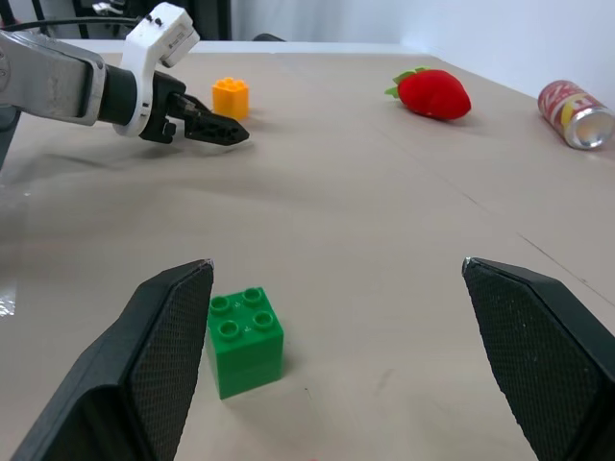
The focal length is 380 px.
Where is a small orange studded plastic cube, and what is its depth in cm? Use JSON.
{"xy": [229, 91], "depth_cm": 43.6}
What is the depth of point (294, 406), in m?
0.178
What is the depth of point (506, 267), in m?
0.086
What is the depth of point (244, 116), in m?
0.467
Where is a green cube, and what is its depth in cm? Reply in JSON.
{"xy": [244, 345], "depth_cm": 16.2}
